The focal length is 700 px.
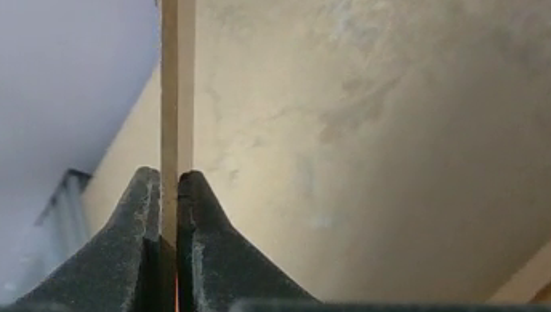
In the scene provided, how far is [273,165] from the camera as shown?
1.774ft

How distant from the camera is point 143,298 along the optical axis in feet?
0.26

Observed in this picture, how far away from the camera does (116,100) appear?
2.620 ft

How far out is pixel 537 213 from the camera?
36.8 centimetres

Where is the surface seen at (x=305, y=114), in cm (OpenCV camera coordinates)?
(2.0, -3.2, 52.6)

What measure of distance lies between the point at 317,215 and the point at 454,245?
0.11m

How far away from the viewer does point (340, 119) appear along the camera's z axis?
1.627 ft

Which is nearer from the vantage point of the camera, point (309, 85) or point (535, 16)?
point (535, 16)

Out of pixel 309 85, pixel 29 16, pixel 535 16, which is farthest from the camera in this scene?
pixel 29 16

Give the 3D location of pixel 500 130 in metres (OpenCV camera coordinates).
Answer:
(0.120, -0.015, 0.396)

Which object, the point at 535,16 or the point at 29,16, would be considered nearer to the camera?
the point at 535,16

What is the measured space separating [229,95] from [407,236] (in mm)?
243

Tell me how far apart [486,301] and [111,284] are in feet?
1.03

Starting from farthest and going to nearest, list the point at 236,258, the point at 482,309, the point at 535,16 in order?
1. the point at 535,16
2. the point at 236,258
3. the point at 482,309

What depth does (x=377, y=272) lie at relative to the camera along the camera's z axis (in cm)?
43.6

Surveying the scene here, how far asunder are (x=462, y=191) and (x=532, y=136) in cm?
4.8

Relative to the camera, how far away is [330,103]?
0.51m

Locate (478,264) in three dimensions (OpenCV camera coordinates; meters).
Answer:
(0.104, 0.056, 0.386)

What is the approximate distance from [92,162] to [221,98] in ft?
0.94

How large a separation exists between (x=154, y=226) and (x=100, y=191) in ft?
2.26

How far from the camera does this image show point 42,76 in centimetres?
74.2

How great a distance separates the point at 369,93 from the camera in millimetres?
480
